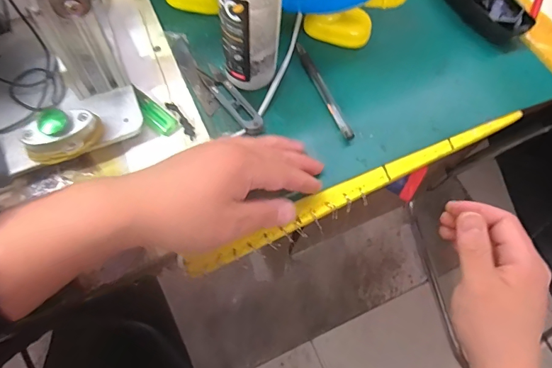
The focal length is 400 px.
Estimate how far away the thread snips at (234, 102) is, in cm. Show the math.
Endpoints: (213, 71), (257, 135)
Actual span: about 7.6 cm
Apparent span = sqrt((257 - 213)^2 + (135 - 71)^2) = 78 px
Depth = focal length * actual span / apparent span = 400 * 7.6 / 78 = 39.0 cm
